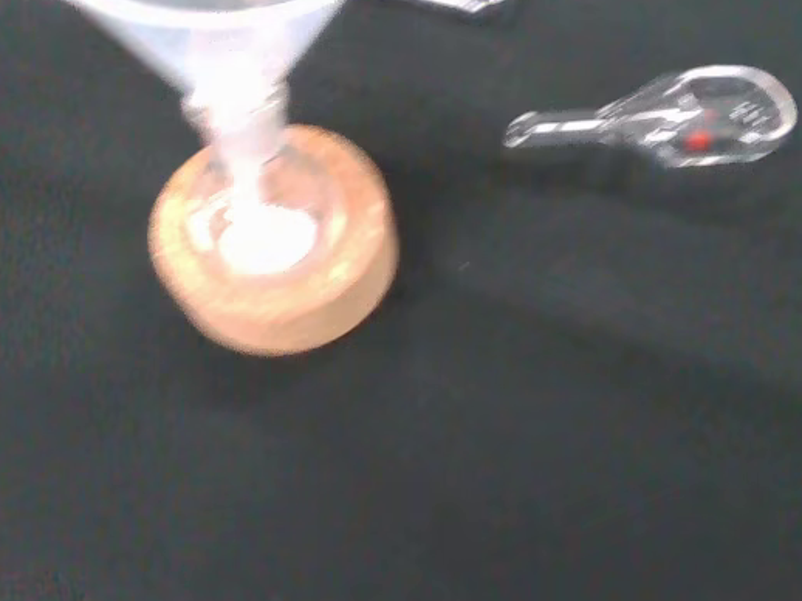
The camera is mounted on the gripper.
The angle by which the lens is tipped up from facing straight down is 26 degrees.
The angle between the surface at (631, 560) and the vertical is 90 degrees.
